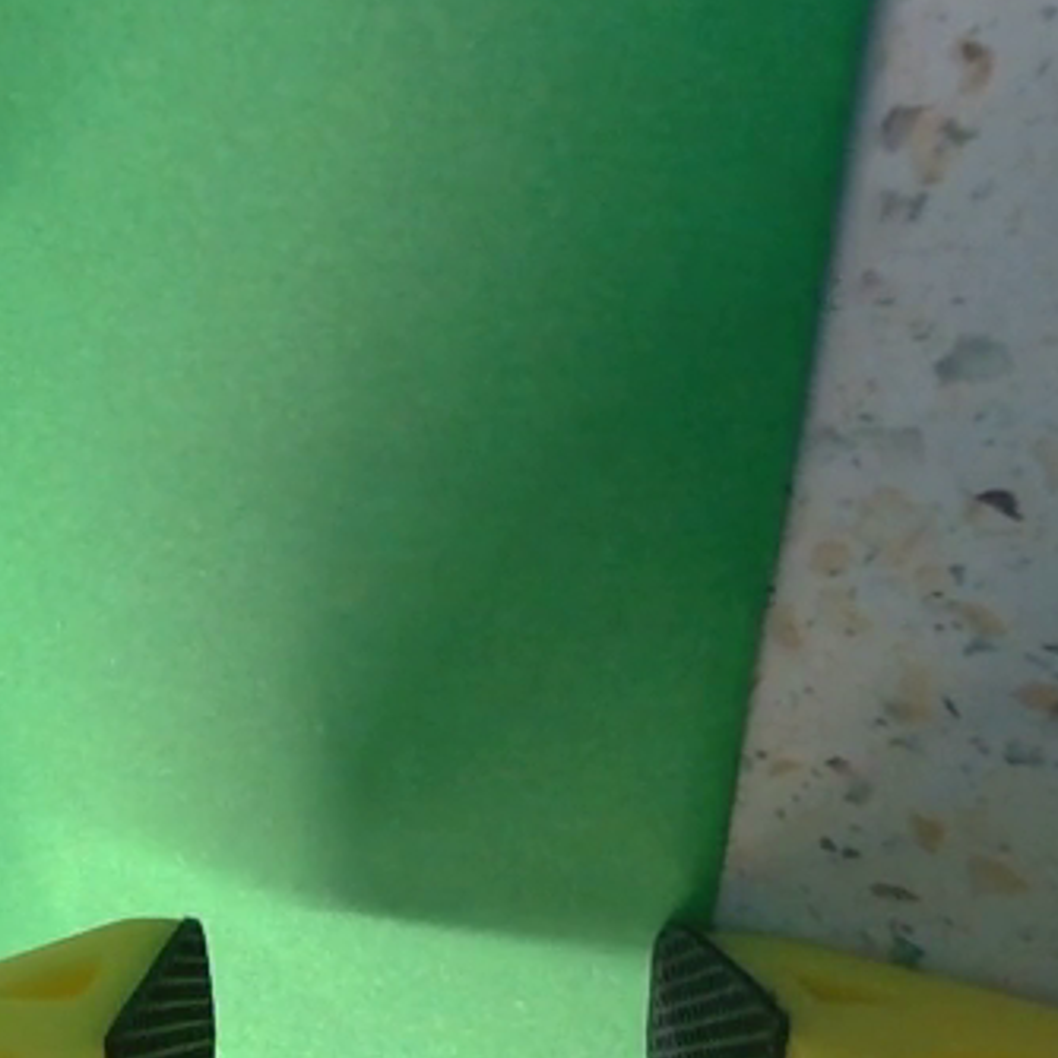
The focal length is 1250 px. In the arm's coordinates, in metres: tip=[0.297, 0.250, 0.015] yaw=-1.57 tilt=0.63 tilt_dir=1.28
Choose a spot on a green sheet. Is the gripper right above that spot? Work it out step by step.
Green sheet: pixel (315, 140)
Going straight down, the gripper lands at: (508, 924)
Offset right in the picture ≈ -0.014 m
Offset up in the picture ≈ 0.061 m
Picture right, in the arm's axes = (cos(yaw), sin(yaw)) = (cos(-1.57), sin(-1.57)) = (0.001, -1.000)
Picture up, in the arm's axes = (-sin(yaw), cos(yaw)) = (1.000, 0.001)
Move = offset right * picture right + offset up * picture up = -0.014 * (0.001, -1.000) + 0.061 * (1.000, 0.001) = (0.061, 0.014) m
Goal = tip + move = (0.297, 0.250) + (0.061, 0.014) = (0.358, 0.264) m
Length of the move = sqrt(0.061^2 + 0.014^2) = 0.063 m
Lined up (within 0.02 m)? 0.063 >= 0.02, so no
